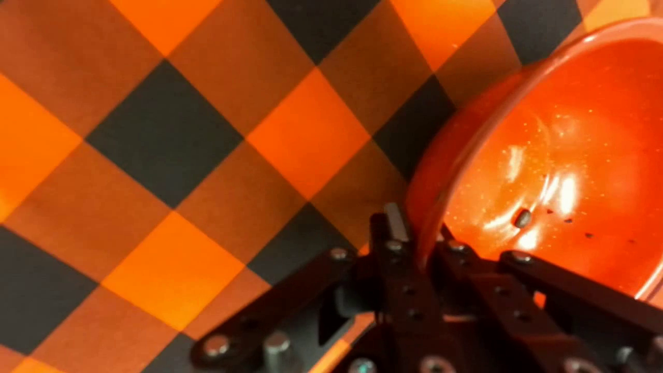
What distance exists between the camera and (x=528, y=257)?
12.3 cm

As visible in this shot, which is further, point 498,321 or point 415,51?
point 415,51

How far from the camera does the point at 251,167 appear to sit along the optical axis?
15.8cm

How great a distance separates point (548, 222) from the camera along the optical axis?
8.64 inches

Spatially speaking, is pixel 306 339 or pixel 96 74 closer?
pixel 306 339

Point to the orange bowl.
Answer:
[595,156]

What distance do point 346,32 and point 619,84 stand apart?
0.400 ft

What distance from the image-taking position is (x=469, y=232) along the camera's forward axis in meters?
0.208

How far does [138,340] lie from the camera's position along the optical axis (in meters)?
0.166

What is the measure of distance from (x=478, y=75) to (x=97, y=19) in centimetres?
15.8

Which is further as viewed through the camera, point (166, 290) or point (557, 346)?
point (166, 290)

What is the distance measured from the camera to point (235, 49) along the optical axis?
0.465ft

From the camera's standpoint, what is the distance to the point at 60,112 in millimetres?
129

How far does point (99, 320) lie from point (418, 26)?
0.182m

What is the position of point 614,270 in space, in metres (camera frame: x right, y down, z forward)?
(0.152, 0.045, 0.205)

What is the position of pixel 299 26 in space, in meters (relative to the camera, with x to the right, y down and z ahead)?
(-0.012, -0.062, 0.146)

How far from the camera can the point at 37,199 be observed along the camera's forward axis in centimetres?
13.5

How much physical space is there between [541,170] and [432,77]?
90 mm
